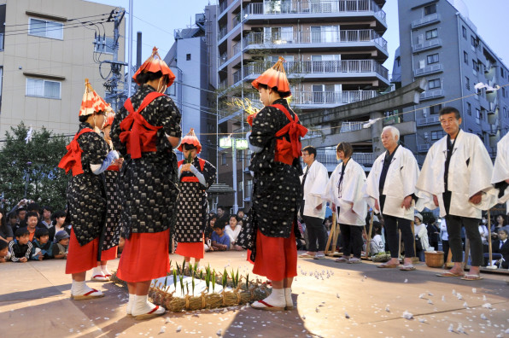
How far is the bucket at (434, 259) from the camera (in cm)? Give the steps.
Edges: (424, 259), (443, 259)
True size: about 27.3 cm
Size in the image = 443 - 424 = 19 px
Focal length: about 400 px
Depth = focal length * true size / size in the image = 400 * 27.3 / 19 = 574.7 cm
